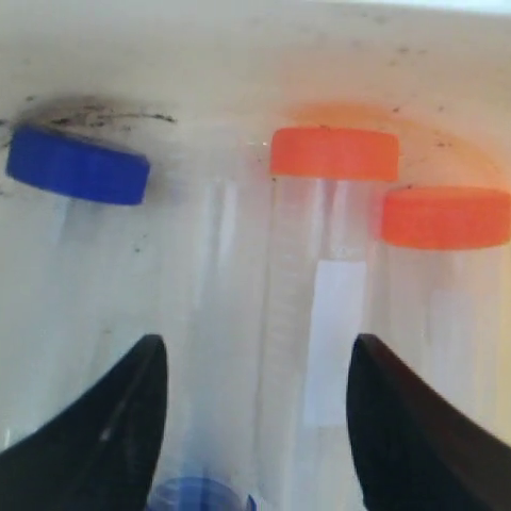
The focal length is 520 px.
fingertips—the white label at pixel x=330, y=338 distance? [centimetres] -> 4.5
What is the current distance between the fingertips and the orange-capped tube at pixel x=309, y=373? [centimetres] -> 4.5
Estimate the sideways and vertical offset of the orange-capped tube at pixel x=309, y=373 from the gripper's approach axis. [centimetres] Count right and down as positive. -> 1.5, 2.5
